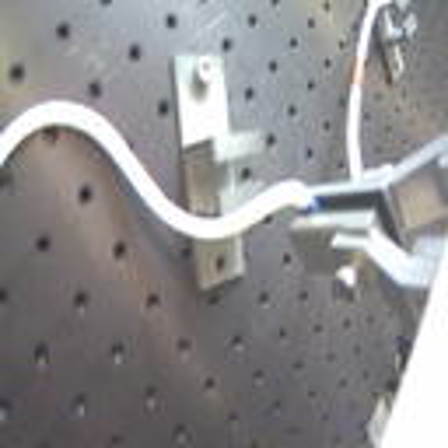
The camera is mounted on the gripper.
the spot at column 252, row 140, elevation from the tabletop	2.9 cm.
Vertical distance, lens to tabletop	15.7 cm.
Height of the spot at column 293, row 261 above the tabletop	0.0 cm.
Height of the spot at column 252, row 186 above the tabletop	2.8 cm.
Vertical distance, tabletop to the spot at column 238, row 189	2.8 cm.
